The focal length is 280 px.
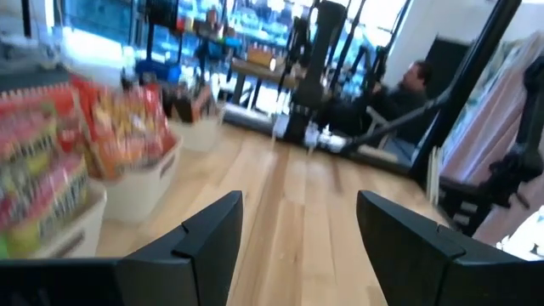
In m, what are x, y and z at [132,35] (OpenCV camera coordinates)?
(-2.177, -1.850, 4.168)

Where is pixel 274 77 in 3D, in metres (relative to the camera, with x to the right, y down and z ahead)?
(-0.004, -0.637, 2.236)

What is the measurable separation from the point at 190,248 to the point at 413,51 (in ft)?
15.73

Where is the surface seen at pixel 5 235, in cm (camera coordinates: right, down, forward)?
(-15.4, 4.5, 15.6)

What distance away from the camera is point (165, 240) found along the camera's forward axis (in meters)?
0.07

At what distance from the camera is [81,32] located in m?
4.21

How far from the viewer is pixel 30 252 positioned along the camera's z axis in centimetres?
17.3

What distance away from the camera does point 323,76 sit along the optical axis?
0.72m

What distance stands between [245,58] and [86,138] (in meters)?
2.17

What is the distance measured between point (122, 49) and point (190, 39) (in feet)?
4.18

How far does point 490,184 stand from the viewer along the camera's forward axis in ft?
2.67

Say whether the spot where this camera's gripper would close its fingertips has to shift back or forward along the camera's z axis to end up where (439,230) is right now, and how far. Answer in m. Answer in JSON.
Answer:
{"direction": "back", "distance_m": 0.039}

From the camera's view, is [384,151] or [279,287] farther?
[384,151]

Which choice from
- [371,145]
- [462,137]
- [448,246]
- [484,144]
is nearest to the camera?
[448,246]

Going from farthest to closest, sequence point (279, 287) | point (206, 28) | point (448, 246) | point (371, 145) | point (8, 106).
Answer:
1. point (206, 28)
2. point (371, 145)
3. point (279, 287)
4. point (8, 106)
5. point (448, 246)

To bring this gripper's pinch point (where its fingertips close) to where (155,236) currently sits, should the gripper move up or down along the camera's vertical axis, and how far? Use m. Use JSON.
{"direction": "down", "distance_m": 0.081}

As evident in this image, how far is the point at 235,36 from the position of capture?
3.76m

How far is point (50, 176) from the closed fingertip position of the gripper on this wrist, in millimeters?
215

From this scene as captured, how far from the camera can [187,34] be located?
3791 millimetres

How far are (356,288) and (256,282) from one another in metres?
0.13

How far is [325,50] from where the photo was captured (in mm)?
714

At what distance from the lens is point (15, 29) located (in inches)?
130.36

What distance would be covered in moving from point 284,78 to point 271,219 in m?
1.91

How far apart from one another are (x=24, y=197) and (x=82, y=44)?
16.340 feet

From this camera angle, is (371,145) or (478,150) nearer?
(371,145)

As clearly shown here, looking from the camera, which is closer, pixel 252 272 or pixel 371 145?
pixel 252 272

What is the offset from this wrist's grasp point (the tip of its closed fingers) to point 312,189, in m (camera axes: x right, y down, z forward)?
(0.067, 0.050, 0.456)
